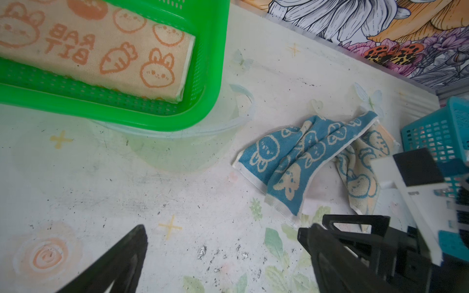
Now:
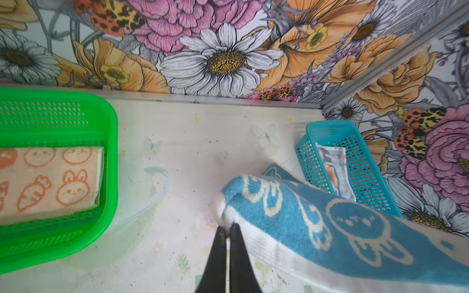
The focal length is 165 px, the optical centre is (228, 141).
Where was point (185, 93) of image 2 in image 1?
[284, 17]
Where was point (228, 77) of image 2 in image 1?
[353, 2]
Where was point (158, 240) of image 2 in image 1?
[233, 170]
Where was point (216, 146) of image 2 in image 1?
[311, 90]
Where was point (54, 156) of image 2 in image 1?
[145, 25]
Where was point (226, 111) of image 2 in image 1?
[328, 55]
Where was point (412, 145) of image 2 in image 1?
out of view
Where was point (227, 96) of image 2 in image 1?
[330, 38]
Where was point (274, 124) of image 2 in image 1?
[380, 93]
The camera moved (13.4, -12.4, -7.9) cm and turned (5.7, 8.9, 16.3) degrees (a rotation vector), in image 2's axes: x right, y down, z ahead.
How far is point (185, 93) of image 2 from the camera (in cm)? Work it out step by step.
Match in image 1: (284, 17)
Lens distortion: small, but non-square pixels can throw off triangulation
Depth ≈ 54.0 cm
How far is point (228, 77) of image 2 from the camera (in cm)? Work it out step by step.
Match in image 1: (353, 2)
Lens distortion: small, but non-square pixels can throw off triangulation
Depth ≈ 51.2 cm
